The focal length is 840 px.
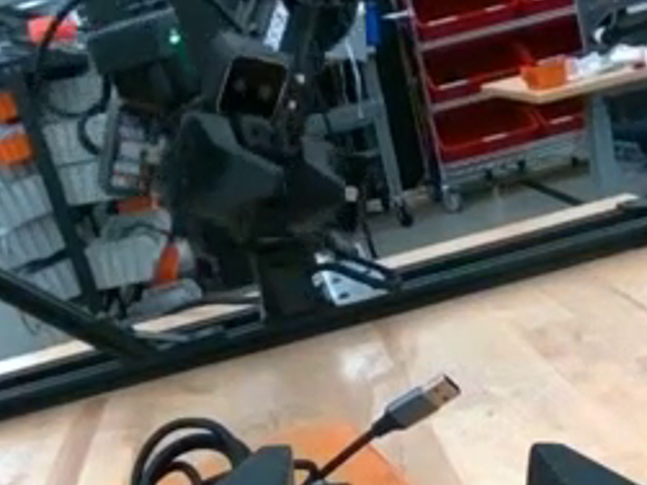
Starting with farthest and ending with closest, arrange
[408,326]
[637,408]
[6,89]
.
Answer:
[6,89] > [408,326] > [637,408]

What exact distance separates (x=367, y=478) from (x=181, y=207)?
9.16 inches

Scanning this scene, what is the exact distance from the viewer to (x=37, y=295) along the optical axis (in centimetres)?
65.6

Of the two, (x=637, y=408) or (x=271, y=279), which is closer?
(x=637, y=408)

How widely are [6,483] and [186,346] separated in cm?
18.1

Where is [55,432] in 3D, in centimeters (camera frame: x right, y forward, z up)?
(-20.4, 62.1, -14.5)

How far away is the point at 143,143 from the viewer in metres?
0.512

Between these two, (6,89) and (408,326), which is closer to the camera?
(408,326)

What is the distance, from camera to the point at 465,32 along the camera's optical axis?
12.059ft

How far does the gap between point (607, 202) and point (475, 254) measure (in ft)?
0.592

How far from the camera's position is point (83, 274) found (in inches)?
96.44

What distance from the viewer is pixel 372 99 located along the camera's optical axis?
3.696 meters

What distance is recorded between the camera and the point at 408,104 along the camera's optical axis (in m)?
3.816

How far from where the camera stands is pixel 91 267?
2503 millimetres

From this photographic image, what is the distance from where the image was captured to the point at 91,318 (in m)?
0.666

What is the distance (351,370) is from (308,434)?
22.2cm

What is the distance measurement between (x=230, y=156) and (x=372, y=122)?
328.7 cm

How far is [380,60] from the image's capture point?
3775mm

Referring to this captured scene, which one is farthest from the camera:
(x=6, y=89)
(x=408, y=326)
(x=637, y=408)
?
(x=6, y=89)

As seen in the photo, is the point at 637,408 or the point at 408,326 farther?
the point at 408,326

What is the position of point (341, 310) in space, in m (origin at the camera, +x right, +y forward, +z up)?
(0.015, 0.685, -0.058)

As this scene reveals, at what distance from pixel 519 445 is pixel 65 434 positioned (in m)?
0.345

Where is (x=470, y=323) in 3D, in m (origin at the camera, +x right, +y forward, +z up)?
(0.111, 0.628, -0.063)
